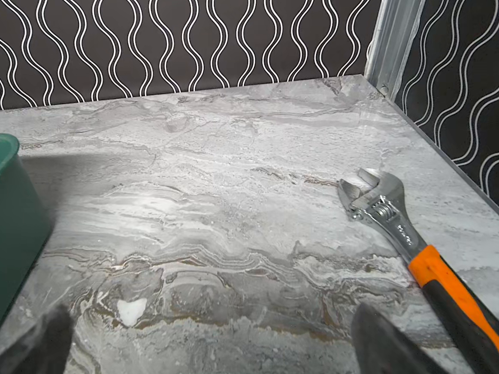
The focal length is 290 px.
1. Tell me which way, left or right, the TCP should go for the wrench @ (438, 273).
right
2. Ignoring left-right and up-down, how far ahead of the fingers along the gripper's pointing direction is the wrench @ (438, 273)? [m] No need to be exact.
0.07
